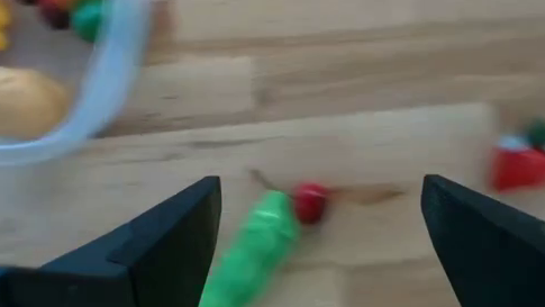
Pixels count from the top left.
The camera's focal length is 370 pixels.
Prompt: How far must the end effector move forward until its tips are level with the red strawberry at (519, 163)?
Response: about 80 millimeters

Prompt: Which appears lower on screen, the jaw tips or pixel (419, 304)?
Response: pixel (419, 304)

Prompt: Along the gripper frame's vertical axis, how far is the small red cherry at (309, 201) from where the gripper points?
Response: 56 millimeters down

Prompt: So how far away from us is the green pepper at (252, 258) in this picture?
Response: about 197 millimeters

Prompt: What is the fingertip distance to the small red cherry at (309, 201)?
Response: about 102 millimeters

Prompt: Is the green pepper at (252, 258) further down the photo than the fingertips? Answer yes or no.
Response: yes

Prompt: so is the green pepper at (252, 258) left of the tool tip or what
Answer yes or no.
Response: yes

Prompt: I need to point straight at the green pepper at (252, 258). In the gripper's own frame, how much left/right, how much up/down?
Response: 29 millimeters to the left; 79 millimeters down

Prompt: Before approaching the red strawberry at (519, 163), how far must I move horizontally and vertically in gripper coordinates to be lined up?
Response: 114 millimeters to the right; 30 millimeters down

